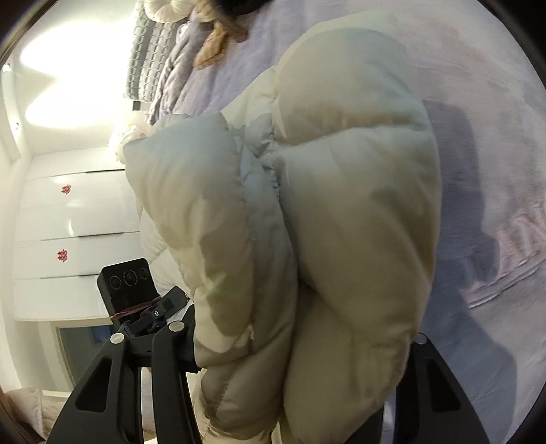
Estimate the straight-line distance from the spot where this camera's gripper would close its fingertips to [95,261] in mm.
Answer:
2065

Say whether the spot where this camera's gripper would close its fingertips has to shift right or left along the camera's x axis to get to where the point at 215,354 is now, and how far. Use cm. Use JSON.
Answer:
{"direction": "left", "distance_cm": 2.1}

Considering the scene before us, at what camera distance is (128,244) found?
165.5cm

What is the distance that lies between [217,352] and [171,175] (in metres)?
0.066

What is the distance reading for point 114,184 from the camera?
5.580 ft

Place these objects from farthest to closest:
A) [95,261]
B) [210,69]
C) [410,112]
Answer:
[95,261]
[210,69]
[410,112]

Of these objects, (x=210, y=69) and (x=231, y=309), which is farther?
(x=210, y=69)

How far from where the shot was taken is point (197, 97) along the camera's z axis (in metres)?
0.575

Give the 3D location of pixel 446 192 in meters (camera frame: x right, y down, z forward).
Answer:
(0.103, -0.023, 0.087)

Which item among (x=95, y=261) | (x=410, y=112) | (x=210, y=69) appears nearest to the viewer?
(x=410, y=112)

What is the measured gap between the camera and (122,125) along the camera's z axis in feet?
4.982

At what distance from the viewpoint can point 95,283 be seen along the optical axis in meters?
1.369

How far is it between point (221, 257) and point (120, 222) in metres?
2.134

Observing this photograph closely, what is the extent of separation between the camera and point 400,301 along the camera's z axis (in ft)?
0.195

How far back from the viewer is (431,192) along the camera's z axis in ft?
0.187

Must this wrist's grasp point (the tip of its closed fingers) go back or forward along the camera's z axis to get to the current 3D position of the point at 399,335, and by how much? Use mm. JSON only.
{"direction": "back", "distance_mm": 70}

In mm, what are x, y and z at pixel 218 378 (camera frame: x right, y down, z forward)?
(-19, 56, 65)

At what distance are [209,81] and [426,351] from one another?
2.220 feet

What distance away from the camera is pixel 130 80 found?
1.039 meters

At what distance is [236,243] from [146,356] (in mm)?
64

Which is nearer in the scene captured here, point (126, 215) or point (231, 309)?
point (231, 309)

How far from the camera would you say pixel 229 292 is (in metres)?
0.069

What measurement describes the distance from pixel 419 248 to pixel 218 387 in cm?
9.2

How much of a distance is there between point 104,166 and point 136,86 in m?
1.011

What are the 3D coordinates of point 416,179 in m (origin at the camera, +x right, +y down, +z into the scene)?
(0.051, -0.018, 0.058)

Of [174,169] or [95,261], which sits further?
[95,261]

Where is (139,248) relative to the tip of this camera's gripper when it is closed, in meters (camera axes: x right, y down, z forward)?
(-1.227, 0.121, 1.579)
